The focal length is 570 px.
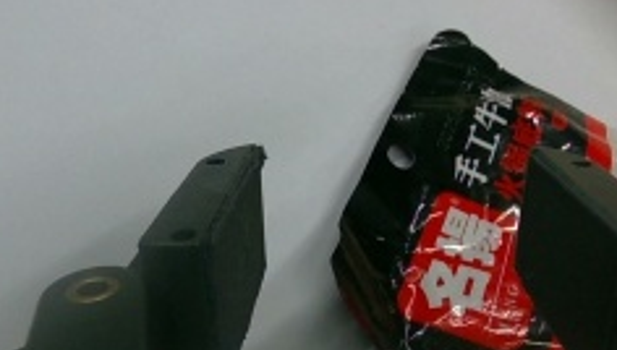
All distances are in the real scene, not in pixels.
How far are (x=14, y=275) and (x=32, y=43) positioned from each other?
6.7cm

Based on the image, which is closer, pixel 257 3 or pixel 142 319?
pixel 142 319

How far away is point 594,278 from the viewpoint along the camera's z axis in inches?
3.12

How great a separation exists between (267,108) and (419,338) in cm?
7.9

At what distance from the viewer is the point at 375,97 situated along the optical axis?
180 millimetres

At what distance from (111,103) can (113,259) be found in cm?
4.5

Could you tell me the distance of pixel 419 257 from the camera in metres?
0.142

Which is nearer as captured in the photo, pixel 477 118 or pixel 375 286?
pixel 375 286

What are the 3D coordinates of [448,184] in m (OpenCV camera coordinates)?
(0.040, 0.003, 0.158)

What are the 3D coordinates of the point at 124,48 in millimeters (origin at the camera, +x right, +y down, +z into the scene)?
(-51, -35, 168)

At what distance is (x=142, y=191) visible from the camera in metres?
0.146

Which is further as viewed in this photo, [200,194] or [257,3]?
[257,3]

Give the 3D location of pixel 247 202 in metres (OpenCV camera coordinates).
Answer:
(-0.010, 0.005, 0.098)

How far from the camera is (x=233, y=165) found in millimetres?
101

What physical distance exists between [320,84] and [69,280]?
4.48 inches

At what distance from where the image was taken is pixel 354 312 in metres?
0.140

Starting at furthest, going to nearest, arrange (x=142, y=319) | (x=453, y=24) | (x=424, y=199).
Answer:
(x=453, y=24) → (x=424, y=199) → (x=142, y=319)

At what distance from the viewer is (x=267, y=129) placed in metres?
0.165

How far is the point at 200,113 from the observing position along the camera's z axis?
0.162 metres

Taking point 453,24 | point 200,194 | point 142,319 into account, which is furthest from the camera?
point 453,24

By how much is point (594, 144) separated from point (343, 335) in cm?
10.3

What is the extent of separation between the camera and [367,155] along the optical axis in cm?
16.8

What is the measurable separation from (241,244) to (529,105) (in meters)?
0.126
